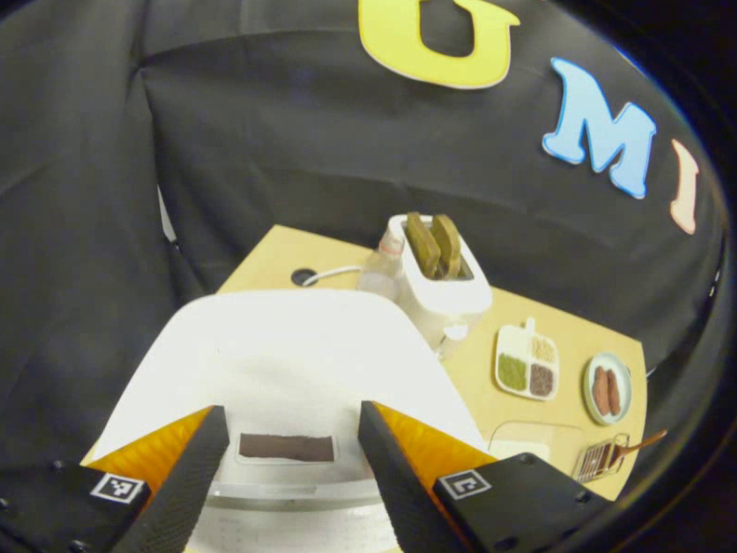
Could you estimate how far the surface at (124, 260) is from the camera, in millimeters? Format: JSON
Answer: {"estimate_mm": 601}
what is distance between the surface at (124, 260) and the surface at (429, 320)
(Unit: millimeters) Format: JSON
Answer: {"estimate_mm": 774}
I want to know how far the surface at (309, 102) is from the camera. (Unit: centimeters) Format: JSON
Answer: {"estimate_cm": 53.3}
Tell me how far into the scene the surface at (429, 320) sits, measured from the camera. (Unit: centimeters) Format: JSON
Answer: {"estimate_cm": 44.0}
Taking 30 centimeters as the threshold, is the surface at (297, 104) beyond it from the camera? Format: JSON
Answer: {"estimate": true}
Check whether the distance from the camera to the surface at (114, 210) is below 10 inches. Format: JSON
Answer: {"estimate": false}
